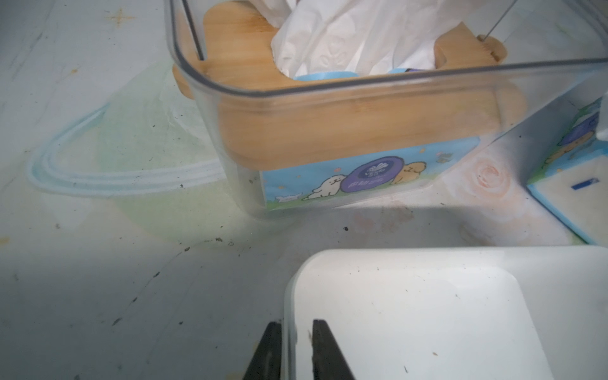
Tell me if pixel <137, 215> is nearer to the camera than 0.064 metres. No
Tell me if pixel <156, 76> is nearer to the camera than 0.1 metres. No
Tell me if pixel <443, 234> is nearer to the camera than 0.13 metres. No
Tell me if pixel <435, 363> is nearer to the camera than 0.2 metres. Yes
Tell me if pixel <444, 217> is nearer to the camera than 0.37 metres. Yes
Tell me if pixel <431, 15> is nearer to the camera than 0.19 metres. Yes
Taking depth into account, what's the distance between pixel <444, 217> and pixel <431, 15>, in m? 0.133
